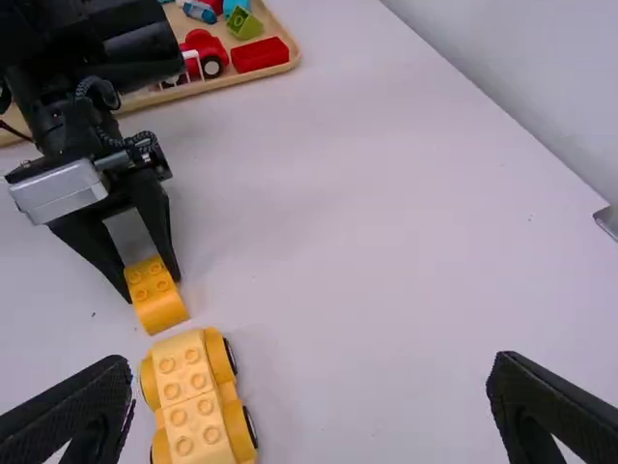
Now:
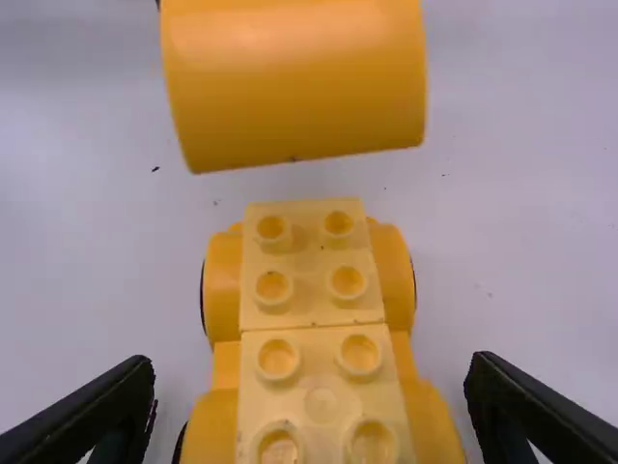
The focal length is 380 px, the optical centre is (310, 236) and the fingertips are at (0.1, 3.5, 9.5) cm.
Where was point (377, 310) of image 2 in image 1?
[209, 386]
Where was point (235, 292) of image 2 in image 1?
[156, 390]
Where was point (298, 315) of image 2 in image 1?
[182, 397]
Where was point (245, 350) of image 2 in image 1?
[165, 415]
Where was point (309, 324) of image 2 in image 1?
[186, 399]
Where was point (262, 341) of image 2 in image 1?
[170, 411]
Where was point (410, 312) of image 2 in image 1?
[229, 374]
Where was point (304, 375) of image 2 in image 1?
[187, 418]
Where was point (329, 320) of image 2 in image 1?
[193, 395]
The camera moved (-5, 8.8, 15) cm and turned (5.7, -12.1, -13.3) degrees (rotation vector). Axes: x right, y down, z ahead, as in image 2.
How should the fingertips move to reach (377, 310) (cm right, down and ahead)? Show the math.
Same point in image 1: (209, 386)
Lens distortion: small
Without the rotation = (209, 386) rotated by (-5.7, 12.1, 13.3) degrees = (253, 405)
Shift in x = 253 - 377 = -124 px
Pixels from centre = 253 - 310 = -57 px
Depth = (focal length * move right - pixels from centre * move ahead) / shift = (380 * (-5) - (-57) * 15) / (-124) = (-1900 - (-855)) / (-124) = -1045 / (-124) = 8.4 cm
Right of the camera = (x - centre x) * depth / focal length = (377 - 310) * 8.4 / 380 = 1.5 cm
Down from the camera = (y - centre y) * depth / focal length = (310 - 236) * 8.4 / 380 = 1.6 cm
Offset = (right, down, depth) - fingertips = (1.5, 1.6, 8.4) - (0.1, 3.5, 9.5) = (1.4, -1.9, -1.1) cm
Would closing now pinch that exact spot? no
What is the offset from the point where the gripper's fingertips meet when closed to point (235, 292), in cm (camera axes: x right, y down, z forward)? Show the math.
Same point in image 1: (156, 390)
Lens distortion: small
Without the rotation = (156, 390) rotated by (-5.7, 12.1, 13.3) degrees = (205, 393)
Shift in y = 393 - 292 = 101 px
Pixels from centre = 393 - 236 = 157 px
Depth = (focal length * move down - pixels from centre * move ahead) / shift = (380 * 8.8 - 157 * 15) / 101 = (3344 - 2355) / 101 = 989 / 101 = 9.8 cm
Right of the camera = (x - centre x) * depth / focal length = (235 - 310) * 9.8 / 380 = -1.9 cm
Down from the camera = (y - centre y) * depth / focal length = (292 - 236) * 9.8 / 380 = 1.4 cm
Offset = (right, down, depth) - fingertips = (-1.9, 1.4, 9.8) - (0.1, 3.5, 9.5) = (-2.0, -2.1, 0.3) cm
Would closing now pinch that exact spot? maybe
